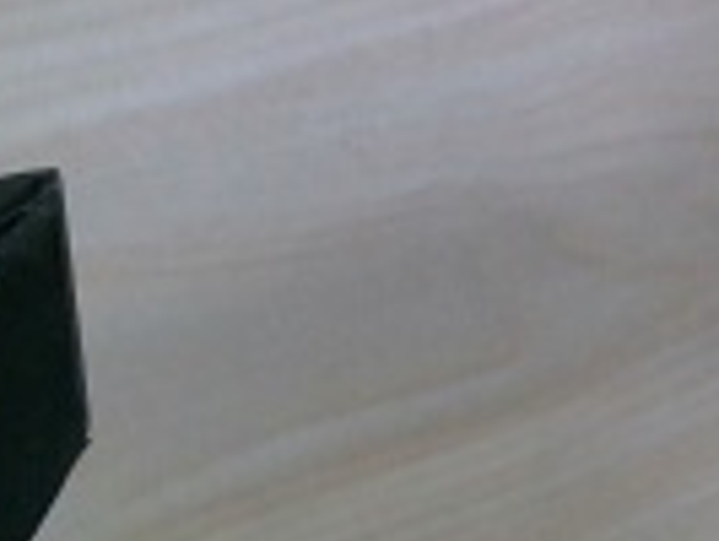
quick q: the surface at (121, 413) under 50 centimeters from the cam? yes
distance camera the surface at (359, 403)
Report lengths in cm. approx. 20.1 centimeters
The surface at (667, 289) — depth? Report lengths in cm. approx. 19.7 centimeters
What's the distance from my viewpoint to the surface at (602, 105)? Report lengths in cm. approx. 20.3 centimeters
